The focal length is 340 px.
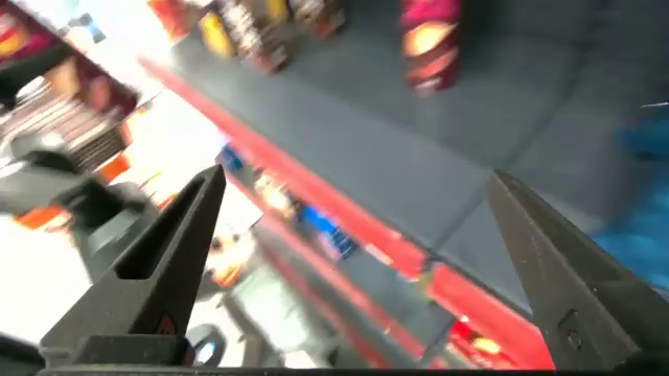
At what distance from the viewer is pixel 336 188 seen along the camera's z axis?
0.42m

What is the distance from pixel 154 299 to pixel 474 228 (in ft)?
1.11

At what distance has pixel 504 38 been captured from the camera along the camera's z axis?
46.4 centimetres

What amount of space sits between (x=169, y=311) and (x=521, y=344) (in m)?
0.30

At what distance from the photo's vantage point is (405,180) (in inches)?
16.14

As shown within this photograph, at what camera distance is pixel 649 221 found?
0.28 metres

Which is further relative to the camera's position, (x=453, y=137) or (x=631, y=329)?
(x=453, y=137)

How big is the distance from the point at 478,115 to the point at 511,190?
0.37 m

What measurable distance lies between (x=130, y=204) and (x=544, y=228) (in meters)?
0.63

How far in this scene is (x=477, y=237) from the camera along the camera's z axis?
348mm

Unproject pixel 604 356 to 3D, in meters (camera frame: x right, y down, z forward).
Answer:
(0.054, 0.034, 0.067)

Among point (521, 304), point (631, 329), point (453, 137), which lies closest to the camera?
point (631, 329)

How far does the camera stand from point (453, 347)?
56.9 centimetres

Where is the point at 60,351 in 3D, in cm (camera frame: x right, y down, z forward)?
(-4.9, 3.0, 6.1)

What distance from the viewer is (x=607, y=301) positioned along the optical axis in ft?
0.23

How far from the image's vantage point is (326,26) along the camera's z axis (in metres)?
0.62

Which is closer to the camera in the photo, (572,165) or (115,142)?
(572,165)

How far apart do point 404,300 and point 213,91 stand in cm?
54.6

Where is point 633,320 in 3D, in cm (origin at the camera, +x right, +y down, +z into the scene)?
(5.8, 2.6, 6.5)

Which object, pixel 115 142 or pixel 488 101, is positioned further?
pixel 115 142

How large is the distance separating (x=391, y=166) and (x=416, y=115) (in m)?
0.09

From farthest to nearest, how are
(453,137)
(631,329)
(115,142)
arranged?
(115,142), (453,137), (631,329)

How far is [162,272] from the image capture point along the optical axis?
0.254ft
